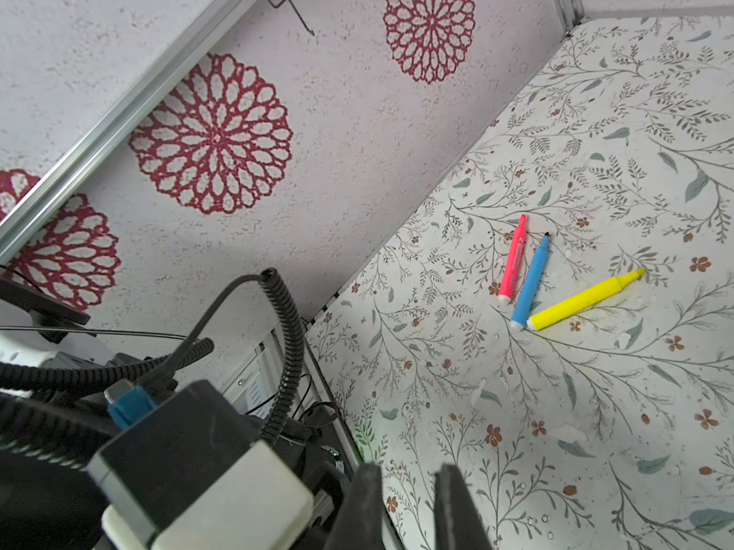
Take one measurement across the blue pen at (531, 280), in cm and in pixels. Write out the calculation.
Real size ≈ 12.1 cm
Edges: (515, 330), (547, 233)
Apparent size = √((547 - 515)² + (330 - 233)²) = 102 px
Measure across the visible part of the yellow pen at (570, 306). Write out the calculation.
Real size ≈ 12.3 cm
Edges: (529, 326), (644, 271)
Apparent size = √((644 - 529)² + (326 - 271)²) = 127 px
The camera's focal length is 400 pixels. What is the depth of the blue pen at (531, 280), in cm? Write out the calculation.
Depth = focal length · real size / apparent size = 400 · 12.1 / 102 = 47.5 cm
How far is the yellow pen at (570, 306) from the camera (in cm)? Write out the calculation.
Depth = focal length · real size / apparent size = 400 · 12.3 / 127 = 38.7 cm
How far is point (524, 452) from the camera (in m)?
0.374
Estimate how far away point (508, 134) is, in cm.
64.0
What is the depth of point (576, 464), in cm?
34.6
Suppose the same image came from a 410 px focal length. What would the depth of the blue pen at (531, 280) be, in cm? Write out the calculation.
Depth = focal length · real size / apparent size = 410 · 12.1 / 102 = 48.6 cm
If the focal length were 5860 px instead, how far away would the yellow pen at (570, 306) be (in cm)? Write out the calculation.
Depth = focal length · real size / apparent size = 5860 · 12.3 / 127 = 567.5 cm
